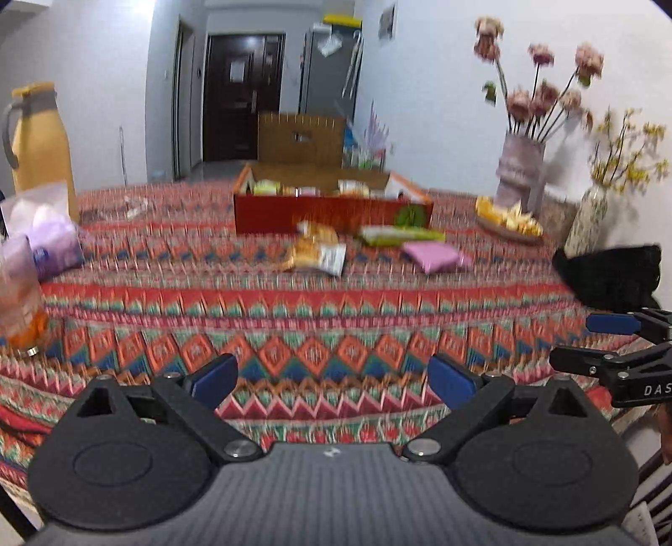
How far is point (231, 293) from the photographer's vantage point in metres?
0.345

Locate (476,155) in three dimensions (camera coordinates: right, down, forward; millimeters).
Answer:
(596, -516, 1139)

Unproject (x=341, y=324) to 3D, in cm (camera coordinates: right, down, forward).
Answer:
(0.8, 4.6, 32.1)

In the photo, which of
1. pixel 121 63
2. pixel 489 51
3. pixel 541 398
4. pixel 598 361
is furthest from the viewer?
pixel 121 63

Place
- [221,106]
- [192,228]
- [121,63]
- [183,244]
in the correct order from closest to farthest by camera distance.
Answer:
[183,244] < [192,228] < [121,63] < [221,106]

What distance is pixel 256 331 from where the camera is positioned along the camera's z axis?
0.298 m

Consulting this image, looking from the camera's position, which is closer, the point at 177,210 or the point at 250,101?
the point at 177,210

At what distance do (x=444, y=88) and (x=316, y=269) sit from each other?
142.8 centimetres

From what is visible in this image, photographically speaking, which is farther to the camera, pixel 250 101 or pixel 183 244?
pixel 250 101

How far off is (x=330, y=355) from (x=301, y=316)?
0.064 m

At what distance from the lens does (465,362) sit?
0.927 feet

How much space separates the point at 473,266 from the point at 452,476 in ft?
1.540

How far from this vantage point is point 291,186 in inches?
26.34

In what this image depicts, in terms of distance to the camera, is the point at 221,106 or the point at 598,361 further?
the point at 221,106

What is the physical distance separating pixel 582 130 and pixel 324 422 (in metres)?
0.936

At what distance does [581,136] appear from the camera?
594 mm

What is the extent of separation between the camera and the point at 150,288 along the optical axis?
1.099 ft

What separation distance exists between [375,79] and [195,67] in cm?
280.0

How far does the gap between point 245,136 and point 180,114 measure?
133.8 cm

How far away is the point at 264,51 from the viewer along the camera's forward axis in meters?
3.717

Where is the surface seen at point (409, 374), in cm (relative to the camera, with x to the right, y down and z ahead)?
(6.8, 8.5, 26.7)

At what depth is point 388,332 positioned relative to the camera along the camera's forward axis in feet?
1.035

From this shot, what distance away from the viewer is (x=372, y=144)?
2410 millimetres
